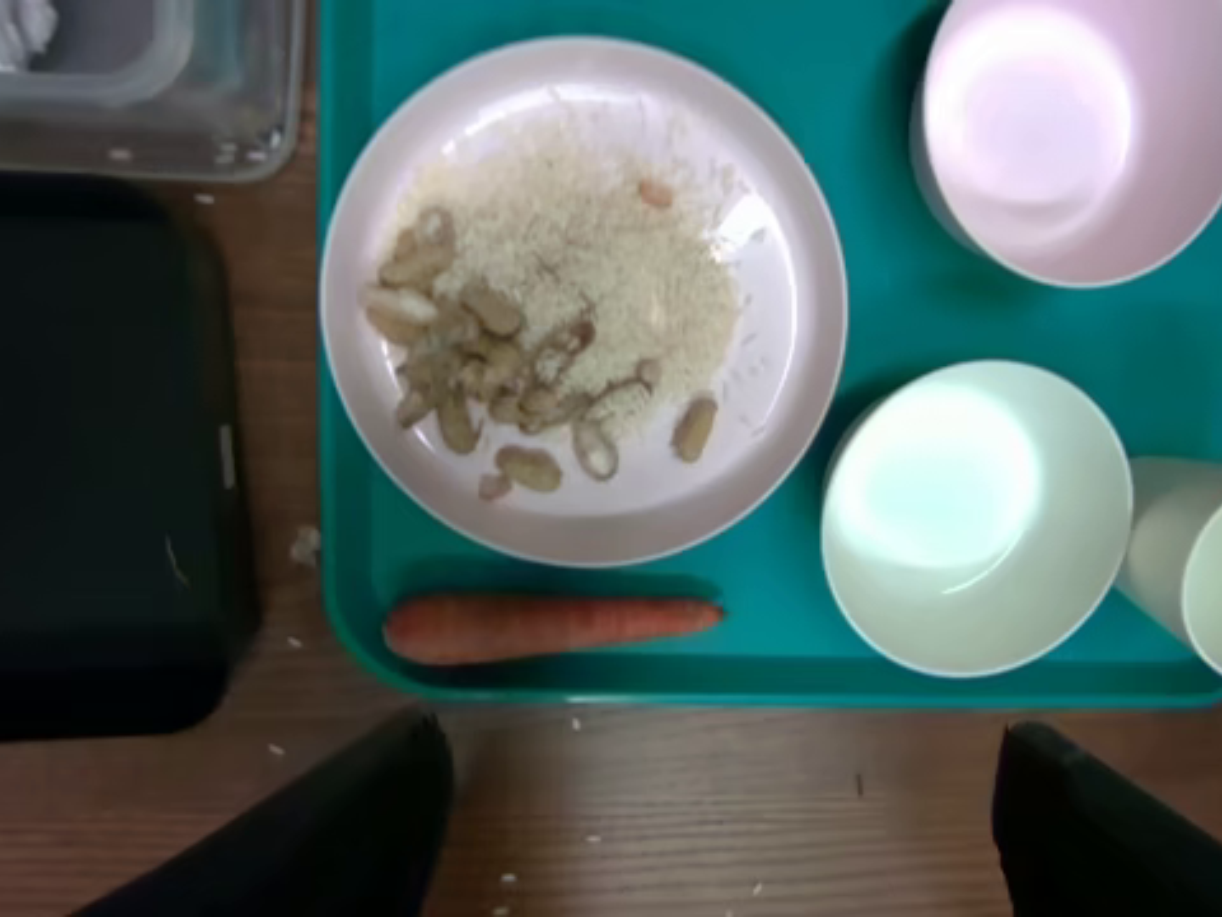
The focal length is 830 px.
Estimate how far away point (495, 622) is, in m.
0.31
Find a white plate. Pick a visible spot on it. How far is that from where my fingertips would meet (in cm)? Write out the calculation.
Where the fingertips would meet: at (716, 753), depth: about 9.5 cm
White plate: at (658, 105), depth: about 29.7 cm
Ahead = object depth - fingertip depth = 29.7 - 9.5 = 20.2 cm
Right of the fingertips: about -2.3 cm
Down from the fingertips: about -16.1 cm
Straight-line distance = sqrt(ahead^2 + right^2 + down^2) = sqrt(20.2^2 + (-2.3)^2 + (-16.1)^2) = 25.9 cm
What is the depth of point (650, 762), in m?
0.35
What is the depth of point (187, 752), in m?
0.33
